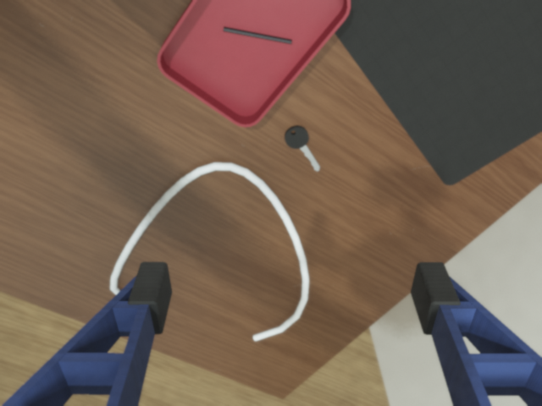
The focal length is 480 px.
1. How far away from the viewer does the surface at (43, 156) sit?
Depth: 39.8 cm.
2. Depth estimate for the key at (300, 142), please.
39.5 cm from the camera.
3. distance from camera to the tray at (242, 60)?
Looks like 35.5 cm.
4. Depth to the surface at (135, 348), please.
10.7 cm.
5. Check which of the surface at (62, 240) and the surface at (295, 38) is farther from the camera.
That's the surface at (62, 240).
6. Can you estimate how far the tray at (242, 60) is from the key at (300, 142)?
I'd say 8.2 cm.
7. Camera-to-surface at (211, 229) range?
About 44.8 cm from the camera.
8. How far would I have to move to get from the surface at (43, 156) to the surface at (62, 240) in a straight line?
Roughly 8.9 cm.
